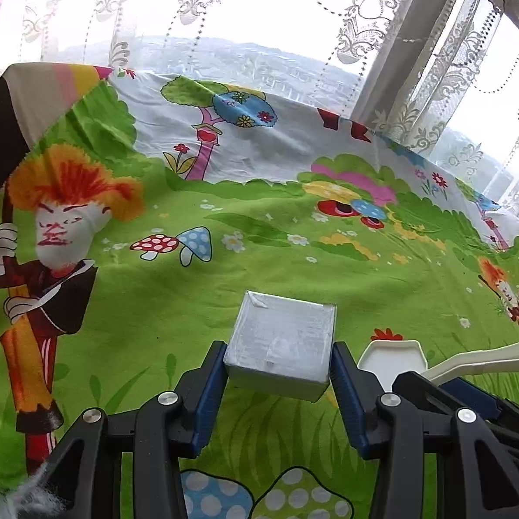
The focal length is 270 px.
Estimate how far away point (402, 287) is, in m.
0.24
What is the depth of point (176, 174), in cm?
24.6
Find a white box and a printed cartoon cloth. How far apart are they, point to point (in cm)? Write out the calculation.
White box: pixel (283, 346), depth ≈ 11.0 cm
Printed cartoon cloth: pixel (239, 281), depth ≈ 19.4 cm
Difference across the image ≈ 4.0 cm
Depth difference = 19.4 - 11.0 = 8.4 cm
Straight-line distance = √(difference across the image² + depth difference²) = √(4.0² + 8.4²) = 9.3 cm
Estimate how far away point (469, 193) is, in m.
0.49
